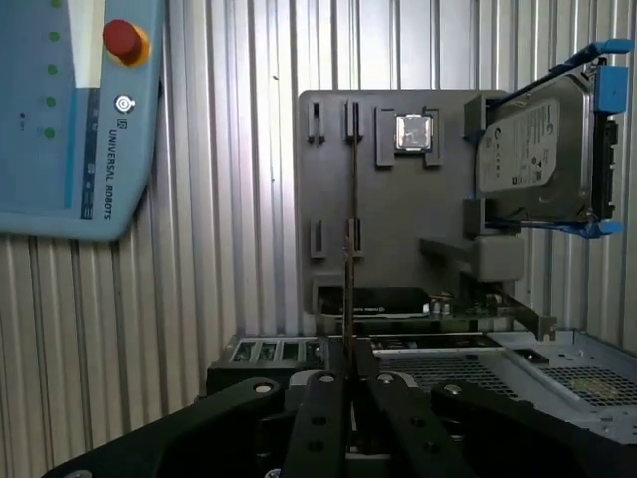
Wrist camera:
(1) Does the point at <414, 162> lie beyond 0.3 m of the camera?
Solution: Yes.
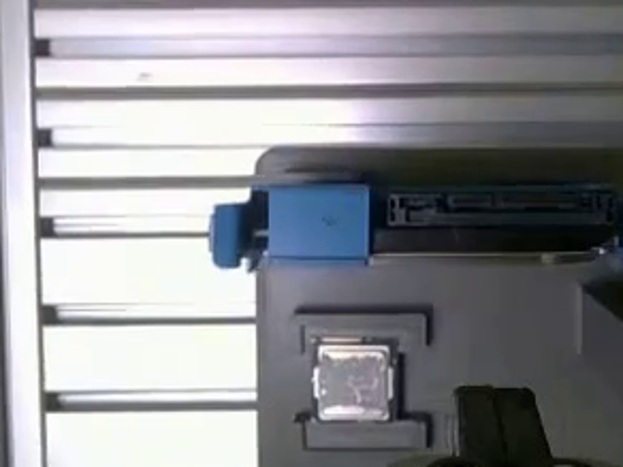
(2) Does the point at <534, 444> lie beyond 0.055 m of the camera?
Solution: Yes.
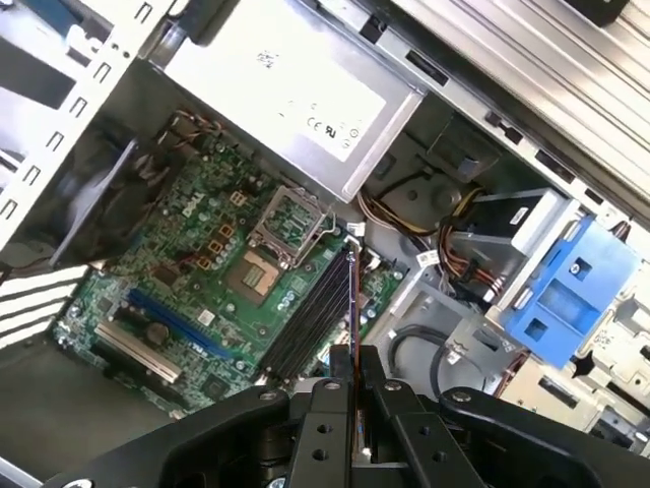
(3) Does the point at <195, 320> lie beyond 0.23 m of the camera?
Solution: Yes.
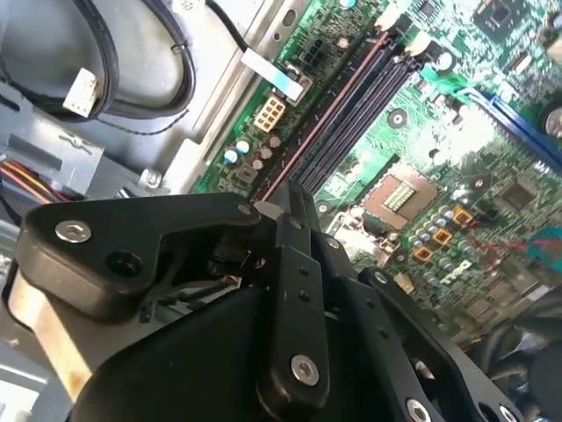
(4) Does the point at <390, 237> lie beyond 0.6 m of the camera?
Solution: No.
